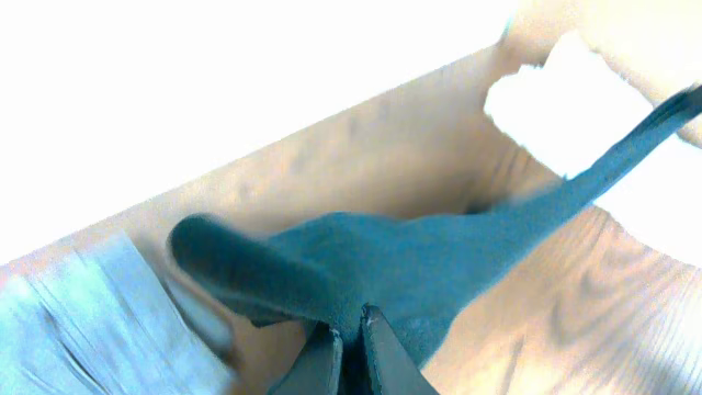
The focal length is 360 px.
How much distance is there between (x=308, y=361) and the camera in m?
0.064

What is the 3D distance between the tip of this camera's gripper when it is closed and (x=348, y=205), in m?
0.484

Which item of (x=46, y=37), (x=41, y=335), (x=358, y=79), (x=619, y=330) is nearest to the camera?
(x=41, y=335)

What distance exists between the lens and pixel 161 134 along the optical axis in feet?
1.775

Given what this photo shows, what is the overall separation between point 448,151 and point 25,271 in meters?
0.678

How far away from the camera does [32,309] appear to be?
0.358 metres

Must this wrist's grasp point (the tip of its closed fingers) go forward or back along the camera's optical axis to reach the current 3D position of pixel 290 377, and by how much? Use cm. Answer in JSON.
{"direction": "back", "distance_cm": 3.7}

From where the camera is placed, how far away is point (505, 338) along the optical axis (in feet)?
1.506

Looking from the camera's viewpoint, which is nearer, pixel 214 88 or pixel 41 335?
pixel 41 335

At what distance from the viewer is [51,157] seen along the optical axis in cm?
46.5

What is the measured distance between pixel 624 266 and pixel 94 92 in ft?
2.555

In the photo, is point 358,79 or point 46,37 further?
point 358,79

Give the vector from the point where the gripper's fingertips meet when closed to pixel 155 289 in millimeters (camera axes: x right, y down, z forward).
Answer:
(-225, 70, 307)

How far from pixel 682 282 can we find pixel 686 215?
0.139m

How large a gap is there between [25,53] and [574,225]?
76.4 centimetres

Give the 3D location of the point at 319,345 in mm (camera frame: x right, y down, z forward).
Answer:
(-7, 29, 70)

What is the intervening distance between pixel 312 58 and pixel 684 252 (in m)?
0.678

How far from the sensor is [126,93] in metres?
0.472

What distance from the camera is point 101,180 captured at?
0.528 meters

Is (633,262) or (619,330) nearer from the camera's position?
(619,330)

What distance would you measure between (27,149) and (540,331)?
2.287 feet

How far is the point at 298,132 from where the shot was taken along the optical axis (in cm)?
67.7

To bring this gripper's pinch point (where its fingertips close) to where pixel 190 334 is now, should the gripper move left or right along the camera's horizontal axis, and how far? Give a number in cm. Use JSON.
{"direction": "left", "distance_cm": 17.4}

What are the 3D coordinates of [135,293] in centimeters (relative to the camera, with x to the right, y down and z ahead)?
(-24.1, 10.5, 39.1)

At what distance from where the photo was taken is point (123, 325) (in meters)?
0.369

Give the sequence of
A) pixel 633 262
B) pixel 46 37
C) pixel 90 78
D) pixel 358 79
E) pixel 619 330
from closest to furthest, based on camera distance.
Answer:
1. pixel 46 37
2. pixel 90 78
3. pixel 619 330
4. pixel 633 262
5. pixel 358 79

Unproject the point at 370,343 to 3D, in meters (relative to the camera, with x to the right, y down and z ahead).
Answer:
(0.003, 0.029, 0.071)
